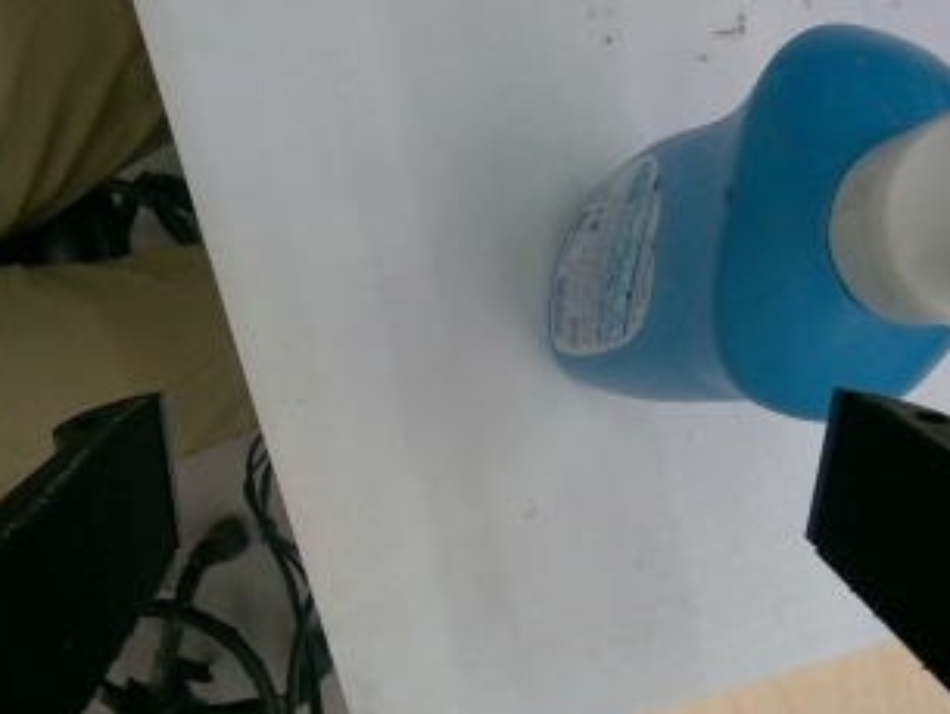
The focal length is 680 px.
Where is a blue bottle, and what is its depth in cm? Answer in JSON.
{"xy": [708, 310], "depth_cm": 13.9}
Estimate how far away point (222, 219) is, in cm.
28.1
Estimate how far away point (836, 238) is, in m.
0.114
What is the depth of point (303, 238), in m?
0.284
